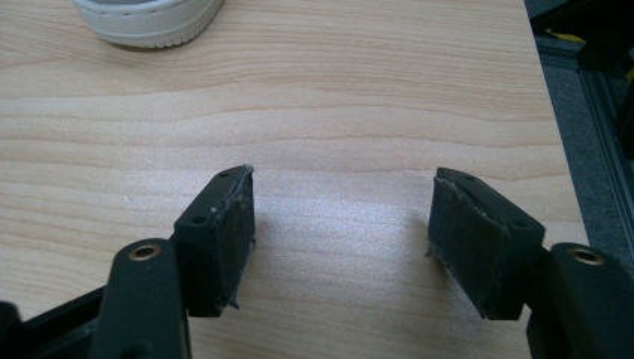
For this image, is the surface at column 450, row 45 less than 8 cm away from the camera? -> No
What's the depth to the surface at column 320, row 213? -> 11.1 cm
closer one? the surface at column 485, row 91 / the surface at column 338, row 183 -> The surface at column 338, row 183
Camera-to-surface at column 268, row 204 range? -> 11.2 cm
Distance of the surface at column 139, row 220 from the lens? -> 10.9 cm
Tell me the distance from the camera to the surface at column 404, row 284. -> 10.0 cm
